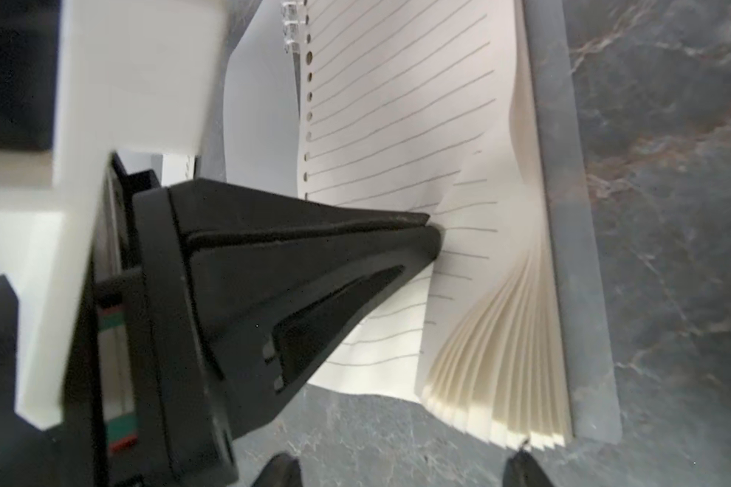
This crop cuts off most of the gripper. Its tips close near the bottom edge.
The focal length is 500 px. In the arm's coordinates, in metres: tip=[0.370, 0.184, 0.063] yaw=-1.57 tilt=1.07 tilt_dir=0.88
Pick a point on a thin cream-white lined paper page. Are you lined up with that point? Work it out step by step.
Thin cream-white lined paper page: pixel (413, 117)
Going straight down, the gripper lands at: (572, 427)
Error right in the picture: about -0.063 m
Error up in the picture: about 0.089 m
Picture right, in the arm's axes = (cos(yaw), sin(yaw)) = (cos(-1.57), sin(-1.57)) = (0.001, -1.000)
Picture up, in the arm's axes = (-sin(yaw), cos(yaw)) = (1.000, 0.001)
Move = error right * picture right + error up * picture up = -0.063 * (0.001, -1.000) + 0.089 * (1.000, 0.001) = (0.089, 0.063) m
Target = tip + move = (0.370, 0.184) + (0.089, 0.063) = (0.459, 0.247) m
Length of the move = sqrt(0.089^2 + 0.063^2) = 0.109 m
Lined up (within 0.02 m)? 0.109 >= 0.02, so no
